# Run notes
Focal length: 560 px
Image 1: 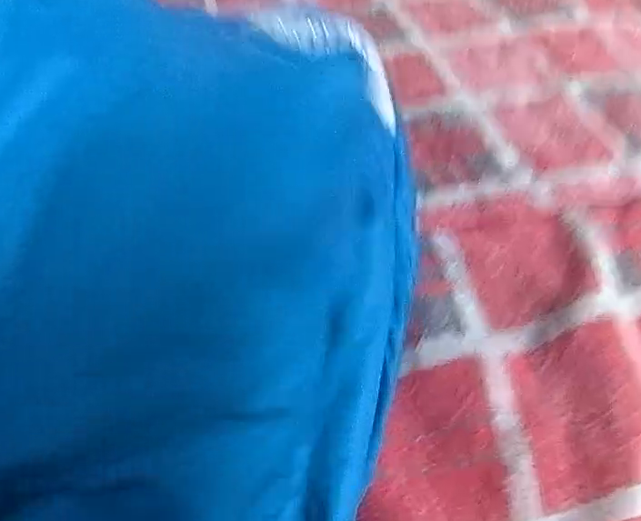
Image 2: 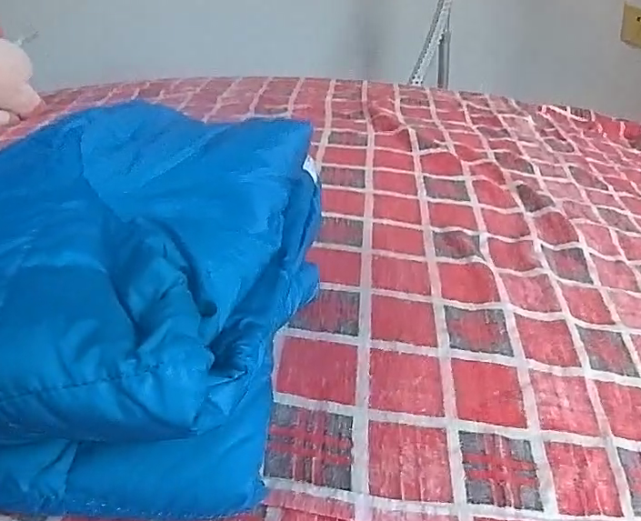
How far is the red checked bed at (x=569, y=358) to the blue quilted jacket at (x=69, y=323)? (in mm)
That's roughly 293 millimetres.
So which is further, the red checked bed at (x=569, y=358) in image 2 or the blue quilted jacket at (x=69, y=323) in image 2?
The red checked bed lies farther out.
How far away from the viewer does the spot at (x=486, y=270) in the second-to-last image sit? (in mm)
The depth is 169 millimetres.
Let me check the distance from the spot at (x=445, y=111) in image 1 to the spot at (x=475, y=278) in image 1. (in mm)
Around 83 millimetres.
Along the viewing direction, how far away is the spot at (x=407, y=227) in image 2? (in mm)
It's 447 millimetres away.
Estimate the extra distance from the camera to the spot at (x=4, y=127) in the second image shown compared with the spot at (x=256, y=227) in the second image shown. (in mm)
481 millimetres, approximately.
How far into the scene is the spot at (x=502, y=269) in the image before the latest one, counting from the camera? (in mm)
Roughly 168 millimetres.
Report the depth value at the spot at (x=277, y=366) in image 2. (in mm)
That's 301 millimetres.
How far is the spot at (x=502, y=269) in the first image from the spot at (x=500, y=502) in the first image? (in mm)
Roughly 70 millimetres in a straight line.
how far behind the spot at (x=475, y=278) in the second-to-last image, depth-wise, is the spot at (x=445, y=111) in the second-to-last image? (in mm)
by 52 millimetres
